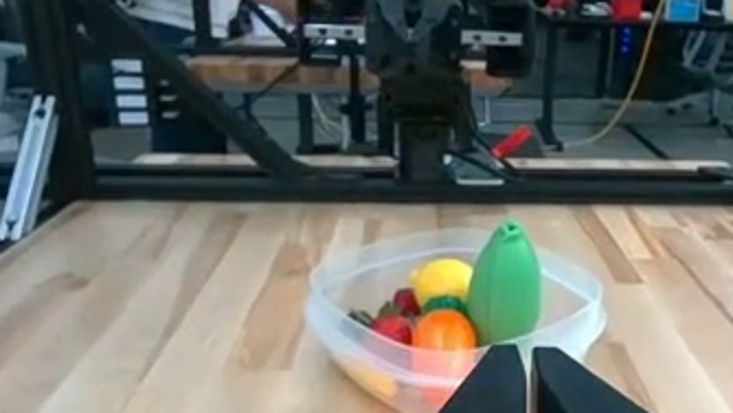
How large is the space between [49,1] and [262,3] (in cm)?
138.1

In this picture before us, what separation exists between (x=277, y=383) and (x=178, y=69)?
1.318 feet

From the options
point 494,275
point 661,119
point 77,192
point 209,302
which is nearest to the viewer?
point 494,275

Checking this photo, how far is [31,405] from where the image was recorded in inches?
16.96

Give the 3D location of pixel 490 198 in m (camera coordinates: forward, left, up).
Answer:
(0.754, -0.133, 0.008)

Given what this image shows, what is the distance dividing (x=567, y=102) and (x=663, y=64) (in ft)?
2.099

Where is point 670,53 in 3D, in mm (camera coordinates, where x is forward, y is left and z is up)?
(4265, -1881, 951)

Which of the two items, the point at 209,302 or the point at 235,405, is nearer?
the point at 235,405

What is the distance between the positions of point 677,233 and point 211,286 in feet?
1.405

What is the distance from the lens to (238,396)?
16.93 inches

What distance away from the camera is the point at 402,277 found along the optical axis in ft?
1.694

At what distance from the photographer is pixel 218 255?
63.3cm

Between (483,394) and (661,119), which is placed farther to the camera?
(661,119)

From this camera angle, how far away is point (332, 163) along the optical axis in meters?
0.841

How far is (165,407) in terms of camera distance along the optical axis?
42.4 centimetres

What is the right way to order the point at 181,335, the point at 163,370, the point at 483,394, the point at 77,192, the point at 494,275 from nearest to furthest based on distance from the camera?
the point at 483,394, the point at 494,275, the point at 163,370, the point at 181,335, the point at 77,192

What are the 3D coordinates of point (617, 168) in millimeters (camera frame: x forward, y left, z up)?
(833, -303, 47)

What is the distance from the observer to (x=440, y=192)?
76.0cm

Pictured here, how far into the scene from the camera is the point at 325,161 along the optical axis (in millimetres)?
876

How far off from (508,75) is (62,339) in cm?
38.1

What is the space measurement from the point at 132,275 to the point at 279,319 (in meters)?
0.151

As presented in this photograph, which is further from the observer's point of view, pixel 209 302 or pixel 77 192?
pixel 77 192

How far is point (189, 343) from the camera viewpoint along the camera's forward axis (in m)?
0.493
